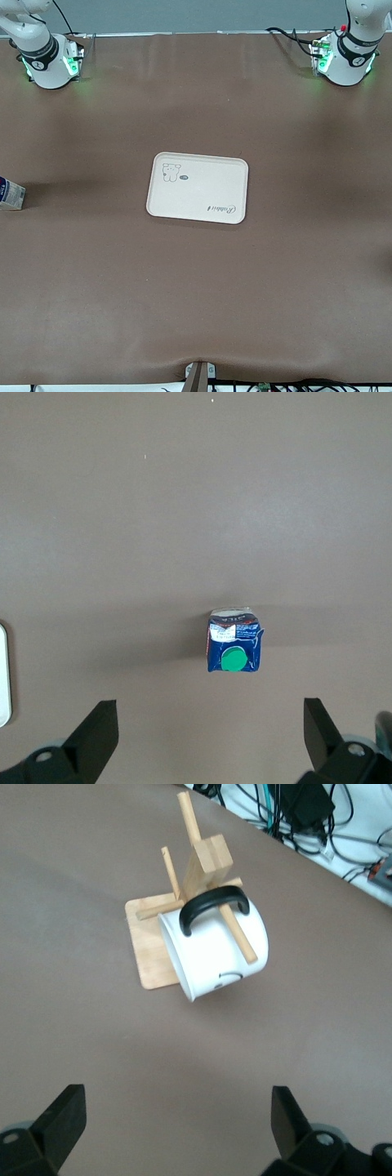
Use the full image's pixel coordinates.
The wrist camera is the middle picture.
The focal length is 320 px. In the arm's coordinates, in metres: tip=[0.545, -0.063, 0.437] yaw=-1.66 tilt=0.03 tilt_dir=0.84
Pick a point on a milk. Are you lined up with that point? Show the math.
Milk: pixel (235, 650)
Going straight down, the gripper lands at: (229, 598)
Gap right in the picture ≈ 0.011 m
Gap up in the picture ≈ -0.042 m
Picture right, in the arm's axes = (cos(yaw), sin(yaw)) = (cos(-1.66), sin(-1.66)) = (-0.089, -0.996)
Picture up, in the arm's axes = (-sin(yaw), cos(yaw)) = (0.996, -0.089)
Move = gap right * picture right + gap up * picture up = 0.011 * (-0.089, -0.996) + (-0.042) * (0.996, -0.089) = (-0.043, -0.007) m
Goal = tip + move = (0.545, -0.063) + (-0.043, -0.007) = (0.502, -0.070) m
Distance to move = sqrt((-0.043)^2 + (-0.007)^2) = 0.044 m
Lined up (within 0.02 m)? 0.044 >= 0.02, so no
